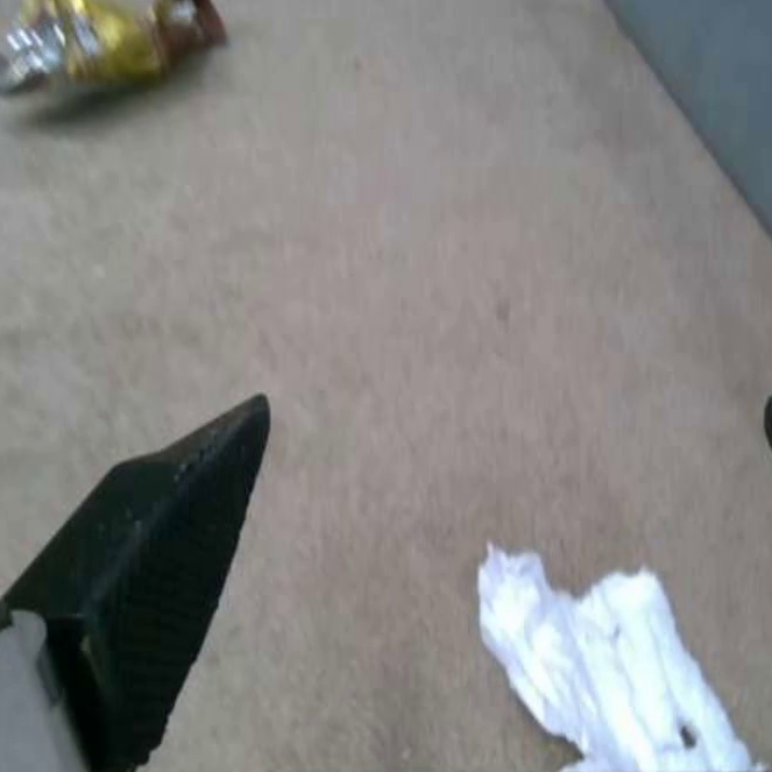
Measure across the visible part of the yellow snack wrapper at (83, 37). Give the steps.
True span ≈ 15.6 cm
Edge pixels: (4, 37), (225, 37)
Span in pixels = 225 - 4 = 221 px
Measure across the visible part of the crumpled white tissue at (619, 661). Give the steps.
True span ≈ 7.5 cm
Edge pixels: (529, 712), (677, 630)
Span in pixels = sqrt((677 - 529)^2 + (712 - 630)^2) = 169 px
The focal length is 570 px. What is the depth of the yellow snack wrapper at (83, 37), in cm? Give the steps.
Depth = focal length * true span / span in pixels = 570 * 15.6 / 221 = 40.2 cm
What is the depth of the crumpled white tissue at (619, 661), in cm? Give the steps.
Depth = focal length * true span / span in pixels = 570 * 7.5 / 169 = 25.3 cm
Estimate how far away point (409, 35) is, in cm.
51.1
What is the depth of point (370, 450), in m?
0.295
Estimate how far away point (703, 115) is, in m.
0.458
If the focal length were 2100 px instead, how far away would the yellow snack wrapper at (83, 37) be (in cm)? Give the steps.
Depth = focal length * true span / span in pixels = 2100 * 15.6 / 221 = 148.2 cm
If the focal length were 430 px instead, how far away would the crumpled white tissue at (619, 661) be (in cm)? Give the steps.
Depth = focal length * true span / span in pixels = 430 * 7.5 / 169 = 19.1 cm
